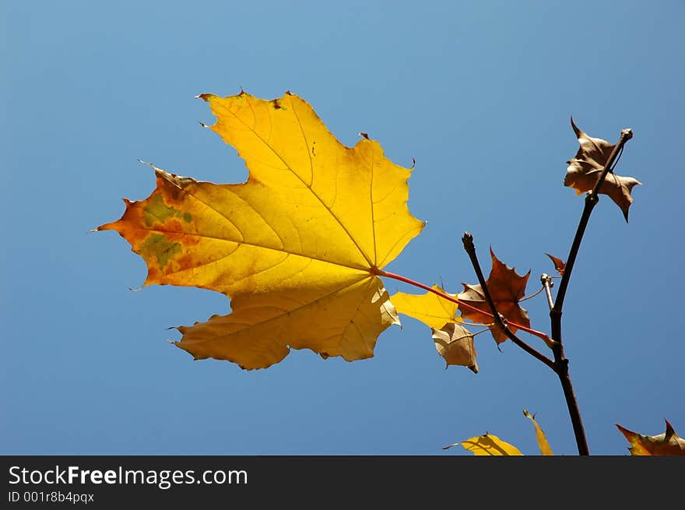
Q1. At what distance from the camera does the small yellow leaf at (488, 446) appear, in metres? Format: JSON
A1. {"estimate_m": 0.46}

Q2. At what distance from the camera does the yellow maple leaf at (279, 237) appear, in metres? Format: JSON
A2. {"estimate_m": 0.40}

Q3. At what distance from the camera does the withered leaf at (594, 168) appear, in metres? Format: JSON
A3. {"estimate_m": 0.39}

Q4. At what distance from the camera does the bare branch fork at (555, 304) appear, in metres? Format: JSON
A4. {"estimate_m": 0.37}

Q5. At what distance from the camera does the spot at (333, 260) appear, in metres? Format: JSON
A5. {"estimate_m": 0.42}

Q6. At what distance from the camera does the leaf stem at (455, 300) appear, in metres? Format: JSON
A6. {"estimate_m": 0.41}

